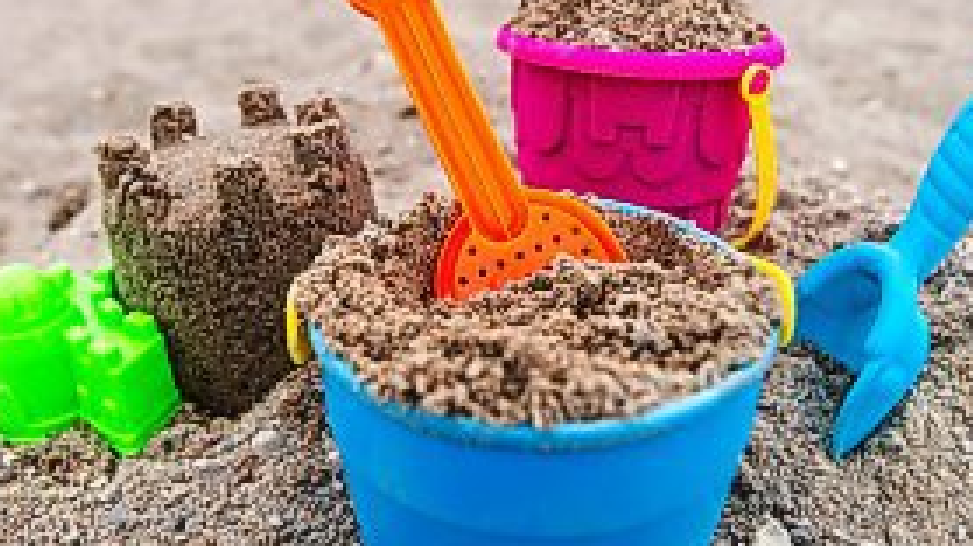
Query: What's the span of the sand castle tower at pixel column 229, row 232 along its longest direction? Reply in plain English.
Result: around 13.0 centimetres
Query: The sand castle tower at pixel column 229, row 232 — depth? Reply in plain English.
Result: Roughly 42.9 centimetres from the viewpoint.
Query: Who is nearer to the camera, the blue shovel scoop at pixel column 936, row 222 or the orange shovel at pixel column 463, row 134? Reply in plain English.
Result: It's the orange shovel.
